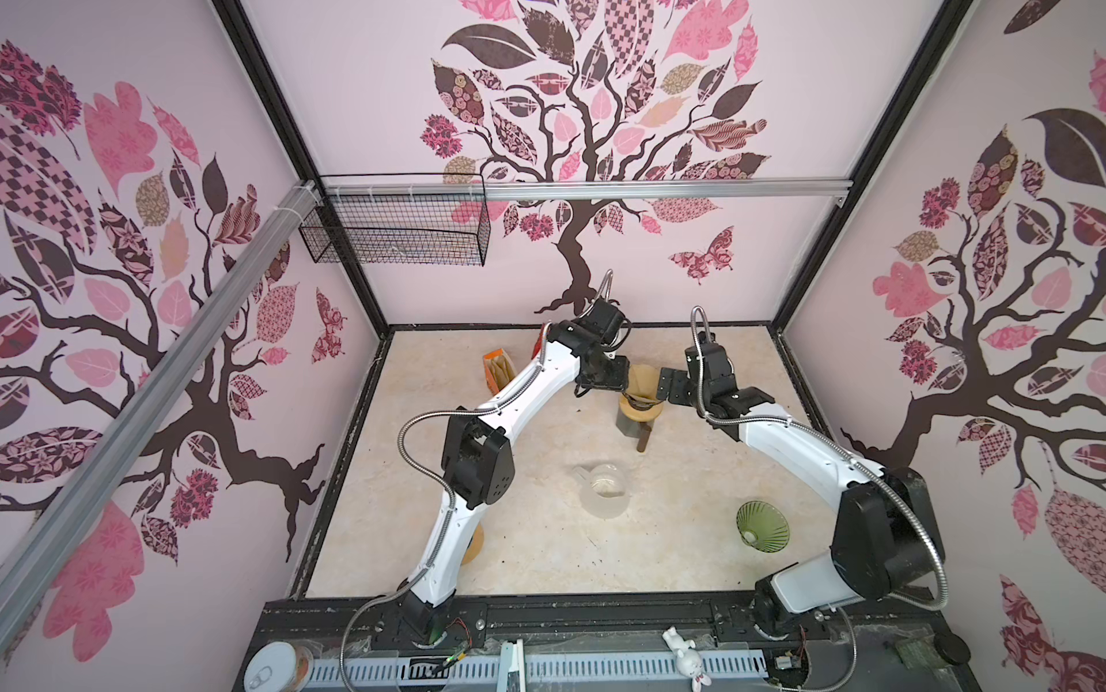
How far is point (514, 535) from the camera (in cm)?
86.0
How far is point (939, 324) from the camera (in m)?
0.76
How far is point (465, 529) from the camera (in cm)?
61.7
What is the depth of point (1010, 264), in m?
0.63
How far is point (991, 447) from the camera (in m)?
0.67
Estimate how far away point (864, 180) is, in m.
0.92
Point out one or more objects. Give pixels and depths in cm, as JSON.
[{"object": "green glass dripper", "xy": [761, 526], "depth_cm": 84.4}, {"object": "frosted white glass pitcher", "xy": [605, 492], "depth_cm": 91.6}, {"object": "black wire basket", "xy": [374, 220], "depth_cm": 96.3}]
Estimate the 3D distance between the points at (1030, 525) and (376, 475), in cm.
115.8
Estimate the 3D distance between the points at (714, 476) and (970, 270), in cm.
58.5
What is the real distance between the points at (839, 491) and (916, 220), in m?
0.64
